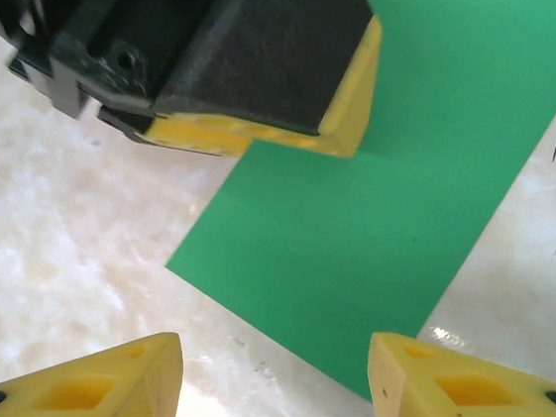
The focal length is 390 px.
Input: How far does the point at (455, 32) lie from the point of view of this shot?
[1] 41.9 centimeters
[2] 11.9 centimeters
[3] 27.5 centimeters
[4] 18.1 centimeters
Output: [4]
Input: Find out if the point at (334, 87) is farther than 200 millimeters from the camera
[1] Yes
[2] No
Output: [2]
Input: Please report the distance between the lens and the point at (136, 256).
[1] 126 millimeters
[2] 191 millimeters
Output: [2]
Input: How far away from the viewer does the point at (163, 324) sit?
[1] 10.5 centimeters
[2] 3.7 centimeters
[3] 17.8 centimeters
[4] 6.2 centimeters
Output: [3]
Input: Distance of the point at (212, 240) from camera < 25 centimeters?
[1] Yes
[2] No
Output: [1]
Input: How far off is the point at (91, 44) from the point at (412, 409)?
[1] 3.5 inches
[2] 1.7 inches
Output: [1]
